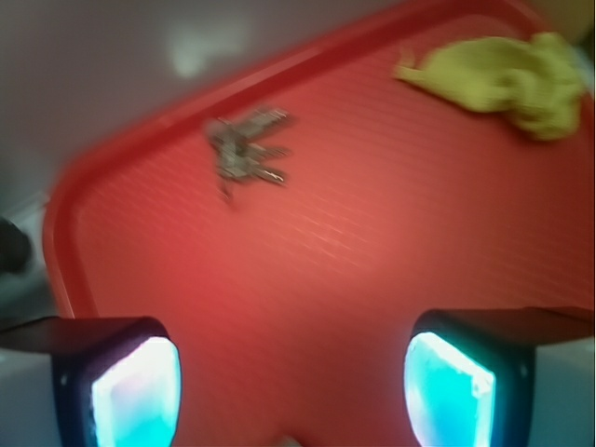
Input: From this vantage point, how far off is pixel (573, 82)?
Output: roughly 17.7cm
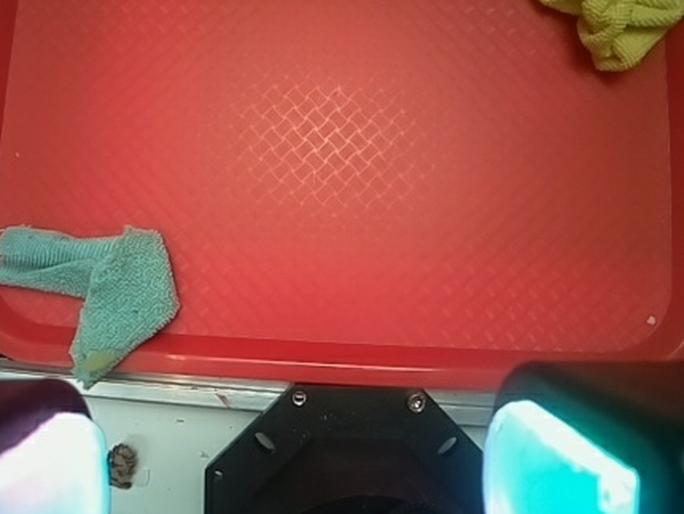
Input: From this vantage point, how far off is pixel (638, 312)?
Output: roughly 31.4cm
